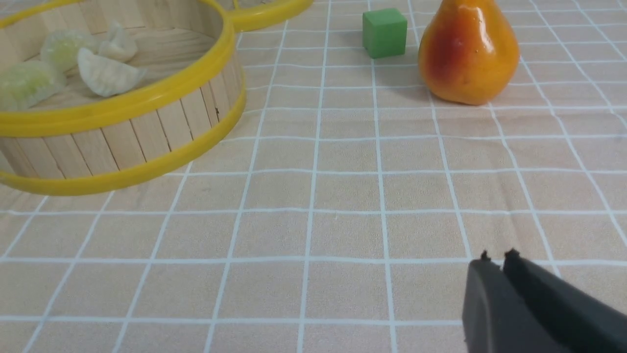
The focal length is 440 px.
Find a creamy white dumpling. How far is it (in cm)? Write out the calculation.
Position in the image: (109, 76)
Edge pixels: (101, 95), (113, 59)
Size in the image = √((113 − 101)² + (95 − 59)²) = 38 px
True size ≈ 3.1 cm
Depth = focal length × true size ÷ size in the image = 440 × 3.1 ÷ 38 = 35.9 cm
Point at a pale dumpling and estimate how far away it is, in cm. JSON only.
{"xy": [66, 40], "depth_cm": 40.1}
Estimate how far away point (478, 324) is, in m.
0.089
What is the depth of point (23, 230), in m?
0.300
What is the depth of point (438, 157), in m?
0.335
